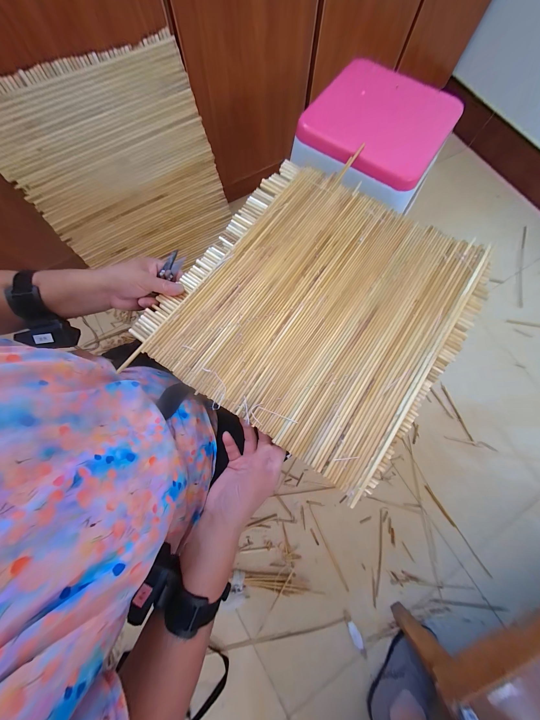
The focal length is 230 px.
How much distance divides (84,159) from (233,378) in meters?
0.625

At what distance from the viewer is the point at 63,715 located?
0.492 ft

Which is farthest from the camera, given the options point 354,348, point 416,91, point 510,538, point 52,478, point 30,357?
point 510,538

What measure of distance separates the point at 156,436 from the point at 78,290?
0.229m

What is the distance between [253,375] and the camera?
0.319 m

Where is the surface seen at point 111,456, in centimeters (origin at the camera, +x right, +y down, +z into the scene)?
(-15.2, 9.3, 21.9)

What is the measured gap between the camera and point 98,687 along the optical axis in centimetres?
17.9

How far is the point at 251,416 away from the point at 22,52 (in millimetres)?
723

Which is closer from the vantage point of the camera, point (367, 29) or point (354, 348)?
point (354, 348)

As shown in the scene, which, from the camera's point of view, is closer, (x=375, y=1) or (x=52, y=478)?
(x=52, y=478)

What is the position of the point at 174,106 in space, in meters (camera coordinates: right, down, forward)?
(-0.217, -0.575, 0.518)

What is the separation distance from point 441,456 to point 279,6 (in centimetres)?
132.7

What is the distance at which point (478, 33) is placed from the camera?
143.0 centimetres

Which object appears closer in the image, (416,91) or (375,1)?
(416,91)

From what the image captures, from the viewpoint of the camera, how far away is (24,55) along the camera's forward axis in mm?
391

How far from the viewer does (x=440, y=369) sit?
32.8 cm

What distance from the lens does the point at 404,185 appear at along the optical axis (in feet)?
1.403

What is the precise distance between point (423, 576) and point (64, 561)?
871mm

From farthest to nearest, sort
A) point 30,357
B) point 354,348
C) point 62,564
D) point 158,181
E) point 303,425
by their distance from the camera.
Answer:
point 158,181 → point 354,348 → point 303,425 → point 30,357 → point 62,564

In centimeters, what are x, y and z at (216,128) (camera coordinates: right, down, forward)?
(-15.8, -68.1, 67.2)

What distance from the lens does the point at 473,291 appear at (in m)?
0.358

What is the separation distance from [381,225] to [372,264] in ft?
0.274

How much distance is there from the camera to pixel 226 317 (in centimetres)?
33.9
